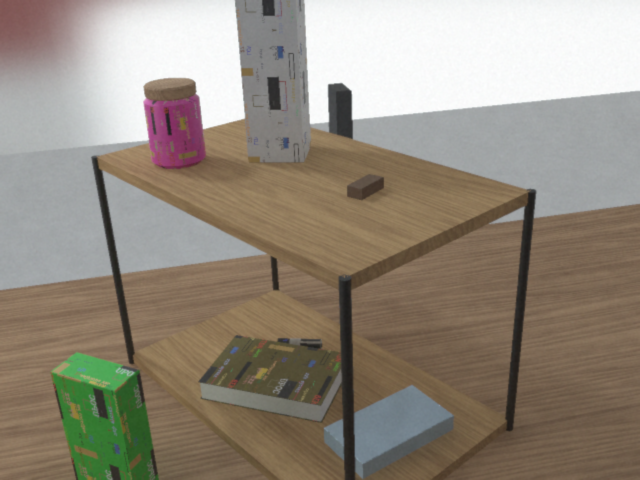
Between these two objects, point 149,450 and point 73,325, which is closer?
point 149,450

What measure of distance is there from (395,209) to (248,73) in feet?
0.830

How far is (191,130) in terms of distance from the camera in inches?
33.78

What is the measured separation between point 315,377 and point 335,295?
0.298 metres

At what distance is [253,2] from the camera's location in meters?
0.803

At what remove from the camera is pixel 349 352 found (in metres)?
0.631

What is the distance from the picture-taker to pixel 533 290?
3.996 feet

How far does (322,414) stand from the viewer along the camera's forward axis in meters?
0.910

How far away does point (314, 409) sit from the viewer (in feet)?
2.956

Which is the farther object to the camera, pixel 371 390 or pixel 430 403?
pixel 371 390

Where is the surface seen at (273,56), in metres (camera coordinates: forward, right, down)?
(0.826, -0.054, -0.213)

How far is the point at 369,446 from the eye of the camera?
2.720 feet

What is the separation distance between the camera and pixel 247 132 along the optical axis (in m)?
0.870

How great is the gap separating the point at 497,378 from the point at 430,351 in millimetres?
110

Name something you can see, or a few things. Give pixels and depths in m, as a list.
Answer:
- block (365, 187): 0.758 m
- jar (174, 122): 0.844 m

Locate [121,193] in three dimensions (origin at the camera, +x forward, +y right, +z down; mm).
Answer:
(4074, -1135, -266)

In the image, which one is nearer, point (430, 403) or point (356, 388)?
point (430, 403)

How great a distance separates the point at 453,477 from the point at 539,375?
0.803 feet
